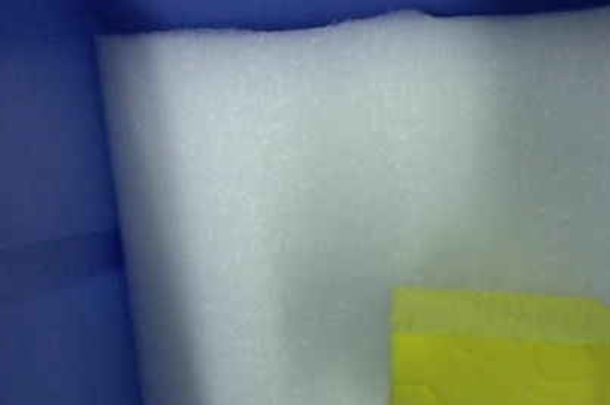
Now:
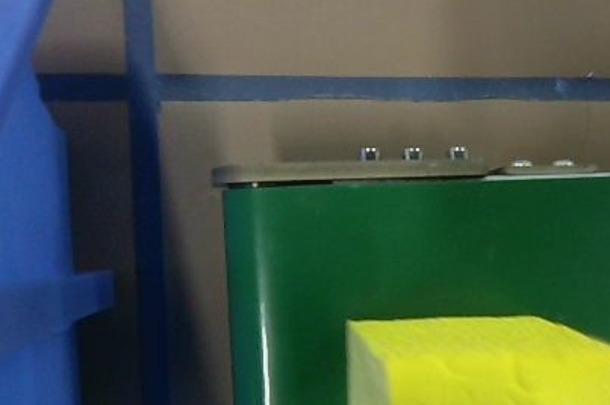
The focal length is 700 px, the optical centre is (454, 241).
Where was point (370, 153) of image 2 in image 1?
out of view
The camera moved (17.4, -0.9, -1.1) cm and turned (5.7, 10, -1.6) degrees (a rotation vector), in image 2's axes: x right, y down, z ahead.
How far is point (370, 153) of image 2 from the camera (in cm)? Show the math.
Match in image 1: out of view, so can't triangulate
Depth by eye ≈ 27.8 cm
